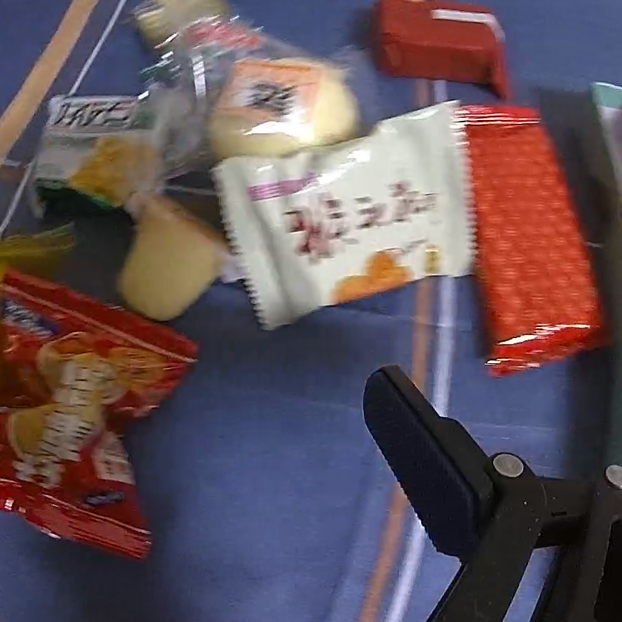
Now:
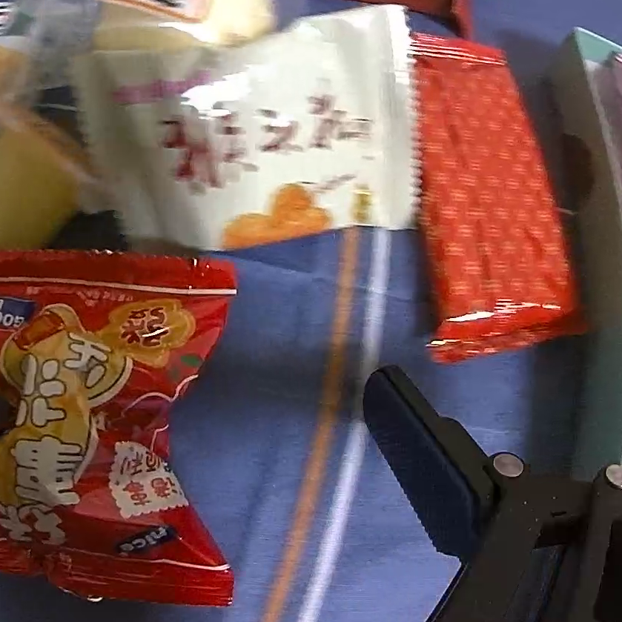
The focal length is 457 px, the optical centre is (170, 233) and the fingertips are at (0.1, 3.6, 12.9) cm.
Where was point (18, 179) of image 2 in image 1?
[168, 258]
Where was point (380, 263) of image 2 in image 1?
[447, 304]
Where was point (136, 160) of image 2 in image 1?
[266, 242]
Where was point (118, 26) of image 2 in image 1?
[241, 132]
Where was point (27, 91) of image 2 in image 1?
[159, 180]
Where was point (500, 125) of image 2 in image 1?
[535, 180]
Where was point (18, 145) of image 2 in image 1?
[167, 231]
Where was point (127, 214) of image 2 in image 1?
[257, 281]
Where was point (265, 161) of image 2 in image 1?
[362, 236]
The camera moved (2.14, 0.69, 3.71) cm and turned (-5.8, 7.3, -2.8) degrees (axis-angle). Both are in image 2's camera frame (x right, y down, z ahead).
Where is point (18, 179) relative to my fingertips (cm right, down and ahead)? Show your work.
In image 1: (168, 258)
Lens distortion: too large to triangulate
Estimated depth ≈ 11.9 cm
Right of the camera ≈ -4.1 cm
Down from the camera ≈ -1.5 cm
From the fingertips = (right, down, depth) - fingertips = (-4.1, -1.5, 11.9) - (0.1, 3.6, 12.9) = (-4.2, -5.1, -1.0) cm
If I closed now, would that point be between the fingertips? no
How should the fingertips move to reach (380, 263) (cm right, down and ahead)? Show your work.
In image 1: (447, 304)
Lens distortion: too large to triangulate
Estimated depth ≈ 12.4 cm
Right of the camera ≈ 6.2 cm
Down from the camera ≈ 0.9 cm
From the fingertips = (right, down, depth) - fingertips = (6.2, 0.9, 12.4) - (0.1, 3.6, 12.9) = (6.1, -2.7, -0.5) cm
If I closed now, would that point be between the fingertips? no
